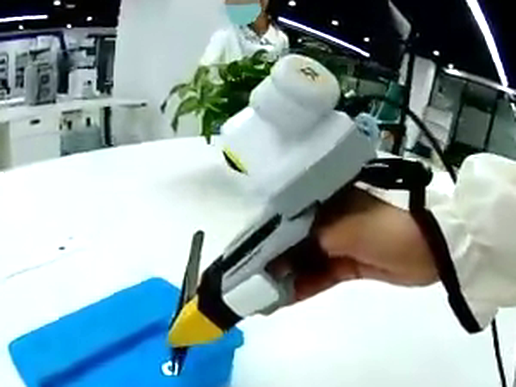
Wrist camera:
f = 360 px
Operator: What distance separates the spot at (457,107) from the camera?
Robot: Around 4.54 m
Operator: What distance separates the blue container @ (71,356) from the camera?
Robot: Around 0.27 m
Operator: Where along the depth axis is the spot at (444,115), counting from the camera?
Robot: Around 4.64 m
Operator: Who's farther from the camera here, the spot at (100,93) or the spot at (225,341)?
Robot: The spot at (100,93)
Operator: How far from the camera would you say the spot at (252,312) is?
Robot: Around 0.21 m
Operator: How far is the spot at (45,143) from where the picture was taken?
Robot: Around 2.13 m
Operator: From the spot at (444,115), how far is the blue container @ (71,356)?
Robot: Around 5.35 m
